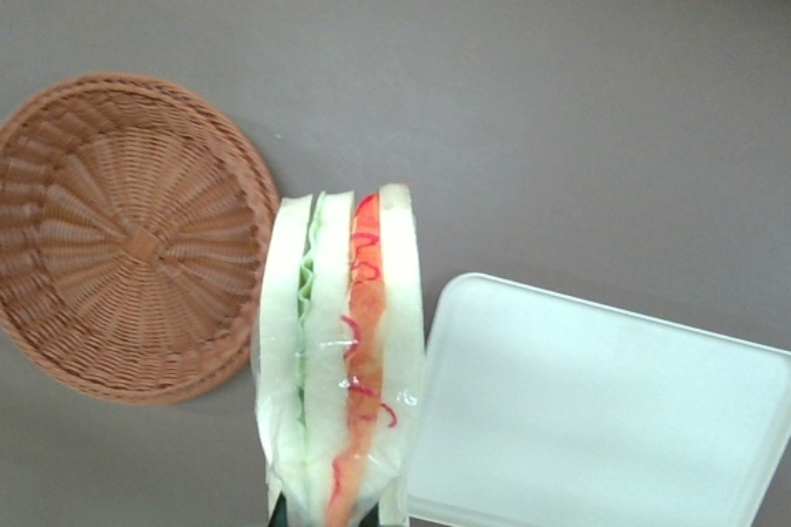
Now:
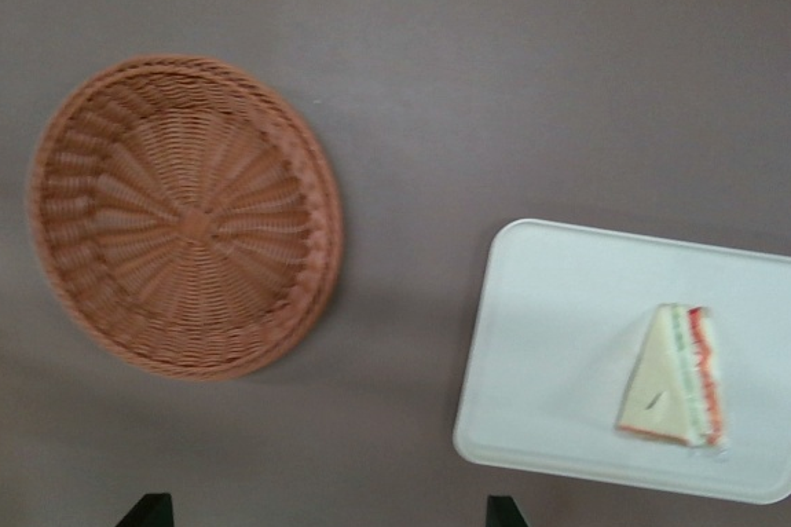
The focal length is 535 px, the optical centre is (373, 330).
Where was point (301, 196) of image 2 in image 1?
[254, 227]
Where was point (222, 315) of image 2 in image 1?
[161, 339]
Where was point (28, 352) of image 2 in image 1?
out of view
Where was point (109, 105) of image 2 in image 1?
[66, 116]
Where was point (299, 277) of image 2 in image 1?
[242, 308]
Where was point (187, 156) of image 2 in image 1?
[142, 175]
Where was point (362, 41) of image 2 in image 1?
[328, 83]
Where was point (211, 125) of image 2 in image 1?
[169, 148]
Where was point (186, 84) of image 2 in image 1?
[146, 105]
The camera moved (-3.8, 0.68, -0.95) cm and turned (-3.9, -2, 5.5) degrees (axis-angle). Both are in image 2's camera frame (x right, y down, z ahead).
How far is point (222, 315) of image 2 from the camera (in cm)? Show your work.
Same point in image 1: (161, 339)
Lens distortion: small
Without the rotation = (161, 339) rotated by (3.9, 2, -5.5) degrees = (182, 322)
Disparity in x = 182 - 222 = -40 px
Pixels from centre = 182 - 373 = -191 px
Depth = (focal length × move right - pixels from centre × move ahead) / disparity = (535 × (-3.8) - (-191) × (-0.95)) / (-40) = (-2033 - 181.45) / (-40) = -2214.45 / (-40) = 55.4 cm
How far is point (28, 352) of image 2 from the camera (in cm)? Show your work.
Same point in image 1: out of view, so can't triangulate
Depth by eye ≈ 58.7 cm
